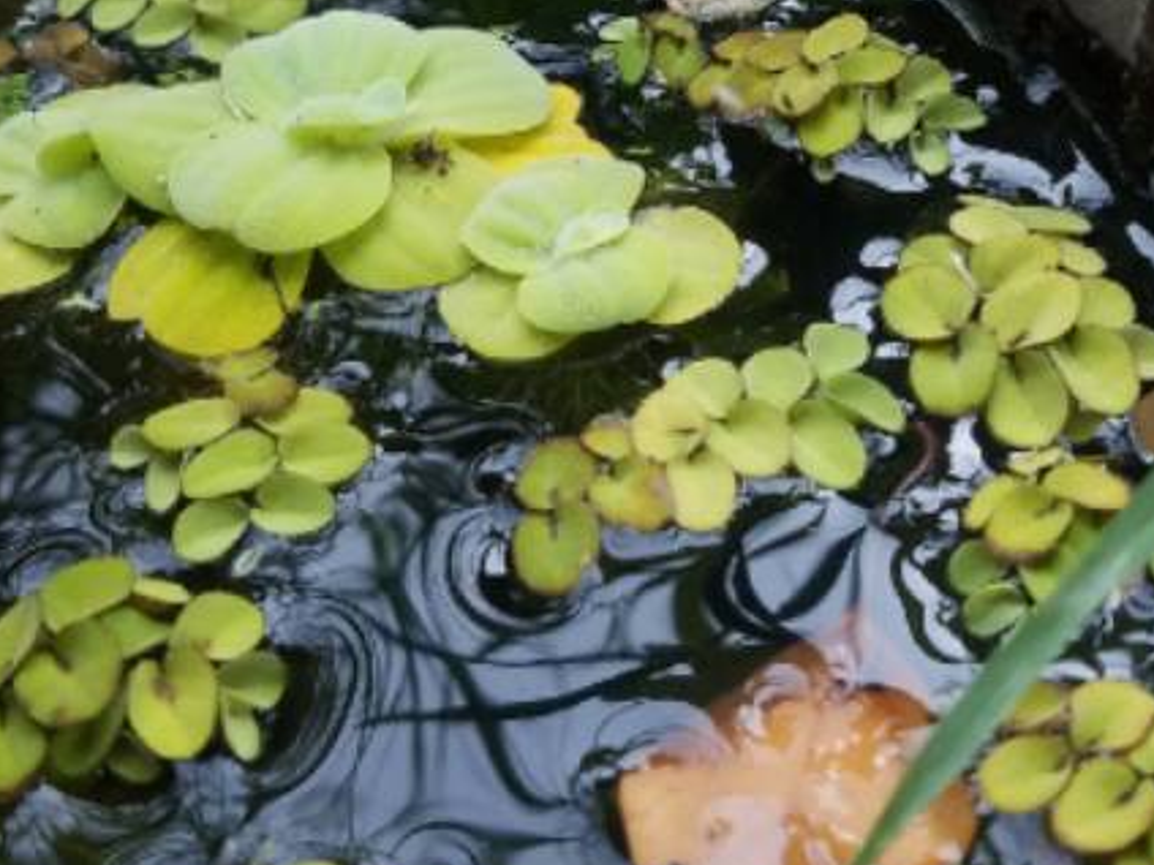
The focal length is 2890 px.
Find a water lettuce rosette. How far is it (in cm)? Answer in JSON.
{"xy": [341, 126], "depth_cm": 45.9}
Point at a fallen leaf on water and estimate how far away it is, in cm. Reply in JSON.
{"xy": [785, 833], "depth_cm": 38.1}
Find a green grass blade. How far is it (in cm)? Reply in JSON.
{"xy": [1128, 550], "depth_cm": 29.4}
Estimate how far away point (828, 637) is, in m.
0.404
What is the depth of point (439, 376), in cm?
44.7
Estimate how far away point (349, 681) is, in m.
0.402
